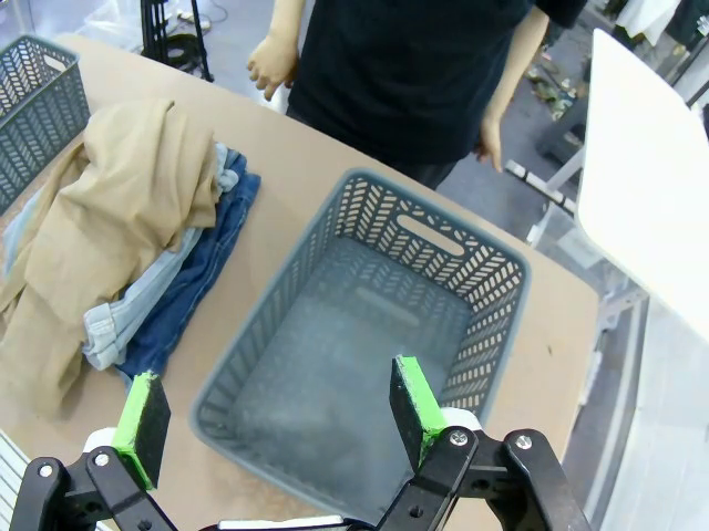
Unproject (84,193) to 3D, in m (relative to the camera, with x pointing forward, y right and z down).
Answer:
(0.312, -0.257, -0.076)

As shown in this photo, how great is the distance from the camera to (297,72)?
2.101 ft

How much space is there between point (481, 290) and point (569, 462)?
1.220m

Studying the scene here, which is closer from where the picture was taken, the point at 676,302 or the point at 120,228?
the point at 120,228

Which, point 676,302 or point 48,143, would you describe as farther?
point 676,302

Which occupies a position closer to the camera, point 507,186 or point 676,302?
point 676,302

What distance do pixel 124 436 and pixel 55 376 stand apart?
35.2 cm

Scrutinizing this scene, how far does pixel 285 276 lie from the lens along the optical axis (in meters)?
0.364

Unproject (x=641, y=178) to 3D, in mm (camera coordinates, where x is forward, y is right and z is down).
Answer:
(711, 641, -212)

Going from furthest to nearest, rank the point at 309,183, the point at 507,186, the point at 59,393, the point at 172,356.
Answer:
the point at 507,186
the point at 309,183
the point at 172,356
the point at 59,393

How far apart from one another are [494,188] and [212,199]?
1.445 meters

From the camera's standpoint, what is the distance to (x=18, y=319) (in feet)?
1.017

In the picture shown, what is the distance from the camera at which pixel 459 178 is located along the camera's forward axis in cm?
159.6

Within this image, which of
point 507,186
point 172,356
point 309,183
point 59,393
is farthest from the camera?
point 507,186

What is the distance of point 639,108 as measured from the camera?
851 mm

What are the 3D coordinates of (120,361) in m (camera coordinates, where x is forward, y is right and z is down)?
(0.367, -0.250, 0.094)

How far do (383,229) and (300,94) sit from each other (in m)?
0.345

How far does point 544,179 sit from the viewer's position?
1693 mm

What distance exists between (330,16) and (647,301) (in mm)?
1789

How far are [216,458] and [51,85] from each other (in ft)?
1.661

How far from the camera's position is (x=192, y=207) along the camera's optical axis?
39.6 cm

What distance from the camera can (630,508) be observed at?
102.8 cm

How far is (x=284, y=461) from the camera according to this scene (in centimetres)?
39.2
